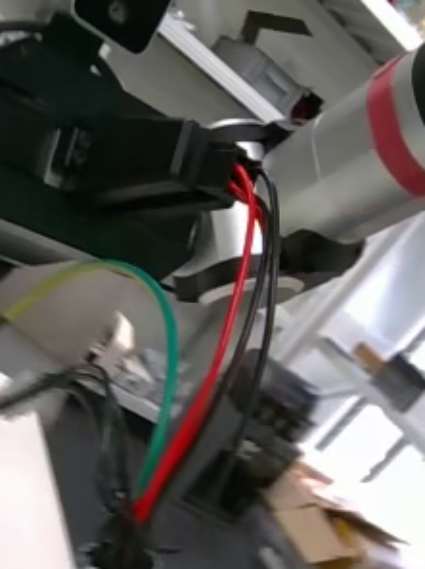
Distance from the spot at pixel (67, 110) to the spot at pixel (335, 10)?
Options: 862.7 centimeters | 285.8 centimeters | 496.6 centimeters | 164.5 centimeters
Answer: 285.8 centimeters
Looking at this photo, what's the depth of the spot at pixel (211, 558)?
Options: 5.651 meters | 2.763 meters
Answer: 2.763 meters
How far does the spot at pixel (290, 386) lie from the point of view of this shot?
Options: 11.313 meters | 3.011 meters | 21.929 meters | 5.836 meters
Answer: 3.011 meters
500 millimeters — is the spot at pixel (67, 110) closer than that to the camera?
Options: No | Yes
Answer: Yes
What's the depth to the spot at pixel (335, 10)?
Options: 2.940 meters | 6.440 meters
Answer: 2.940 meters
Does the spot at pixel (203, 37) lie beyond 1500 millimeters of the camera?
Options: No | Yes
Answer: Yes
